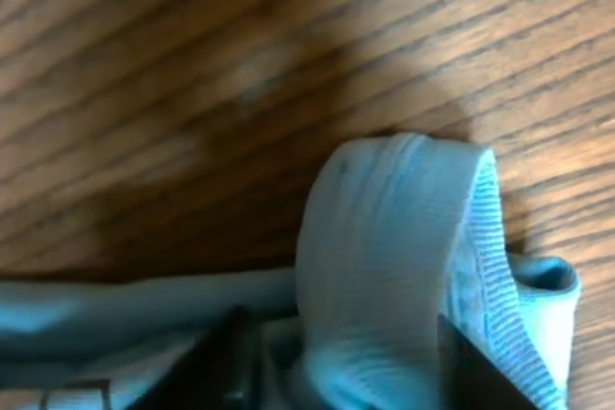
(1) Robot, is the shirt at (386, 233) under 1.6 inches from your finger tips? Answer yes or no.
Solution: Yes
